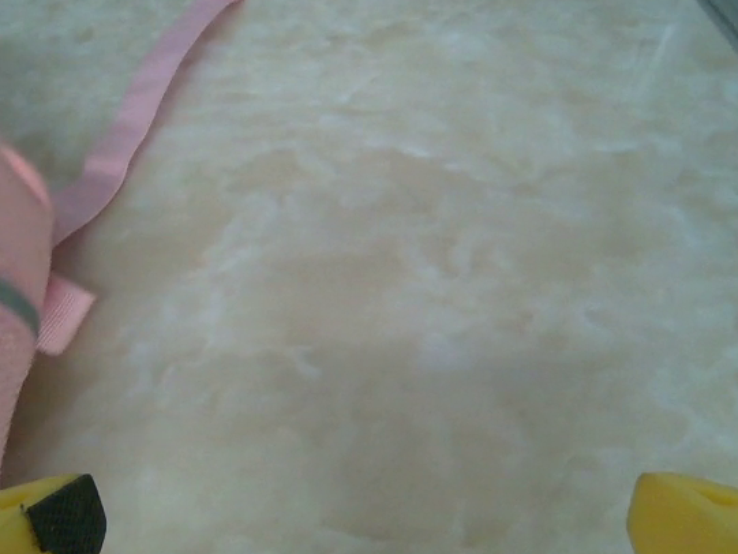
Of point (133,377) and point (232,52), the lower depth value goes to point (133,377).
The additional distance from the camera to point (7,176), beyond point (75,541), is 99 mm.
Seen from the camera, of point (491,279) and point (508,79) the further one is point (508,79).
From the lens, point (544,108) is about 274 mm away.
